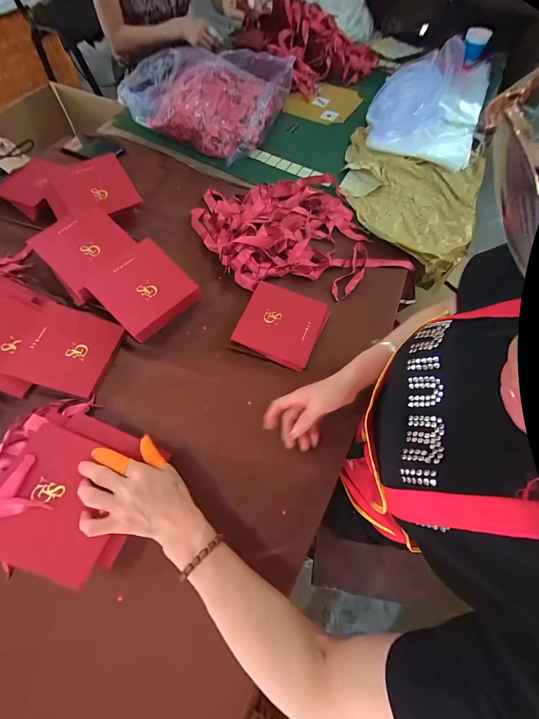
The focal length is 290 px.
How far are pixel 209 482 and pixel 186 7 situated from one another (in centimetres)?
172.5

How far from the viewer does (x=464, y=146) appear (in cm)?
76.0

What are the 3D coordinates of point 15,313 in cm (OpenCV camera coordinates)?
(-42.9, -7.7, 48.7)

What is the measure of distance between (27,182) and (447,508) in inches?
37.24

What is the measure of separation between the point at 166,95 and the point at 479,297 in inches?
38.82

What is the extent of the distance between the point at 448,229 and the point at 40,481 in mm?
867

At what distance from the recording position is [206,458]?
0.460m

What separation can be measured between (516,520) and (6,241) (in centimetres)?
92.0

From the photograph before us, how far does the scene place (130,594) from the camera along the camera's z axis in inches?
24.84

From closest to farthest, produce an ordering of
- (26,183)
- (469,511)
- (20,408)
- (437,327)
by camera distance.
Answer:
(469,511)
(437,327)
(20,408)
(26,183)

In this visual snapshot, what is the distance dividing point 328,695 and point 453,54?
1.324 metres

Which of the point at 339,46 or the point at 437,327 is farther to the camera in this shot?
the point at 339,46

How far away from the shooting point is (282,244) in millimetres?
607

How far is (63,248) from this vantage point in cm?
51.9

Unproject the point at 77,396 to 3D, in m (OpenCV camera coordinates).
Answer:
(-0.316, 0.062, 0.475)

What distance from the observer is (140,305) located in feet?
1.613

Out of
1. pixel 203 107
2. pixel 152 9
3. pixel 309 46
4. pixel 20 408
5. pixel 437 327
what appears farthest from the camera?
pixel 152 9

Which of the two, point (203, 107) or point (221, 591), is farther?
point (203, 107)

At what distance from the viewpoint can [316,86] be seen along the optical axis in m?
0.958

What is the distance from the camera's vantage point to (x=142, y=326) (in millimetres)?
481

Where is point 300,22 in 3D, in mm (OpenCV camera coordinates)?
(98, -1052, 901)

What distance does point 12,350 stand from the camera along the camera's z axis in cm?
47.4

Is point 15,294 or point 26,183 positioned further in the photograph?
point 26,183
